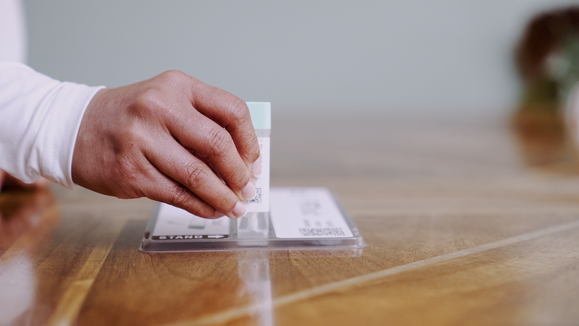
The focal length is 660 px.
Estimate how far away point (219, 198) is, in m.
0.440
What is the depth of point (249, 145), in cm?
44.0
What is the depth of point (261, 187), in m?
0.456
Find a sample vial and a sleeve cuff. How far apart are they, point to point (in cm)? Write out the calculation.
Sample vial: at (262, 182), depth ≈ 45.6 cm
Sleeve cuff: at (65, 131), depth ≈ 44.1 cm
Offset across the image ≈ 13.5 cm
Depth offset = 45.6 − 44.1 = 1.5 cm
Distance = √(offset across the image² + depth offset²) = √(13.5² + 1.5²) = 13.6 cm
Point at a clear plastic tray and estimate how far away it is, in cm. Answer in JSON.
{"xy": [259, 239], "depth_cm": 47.2}
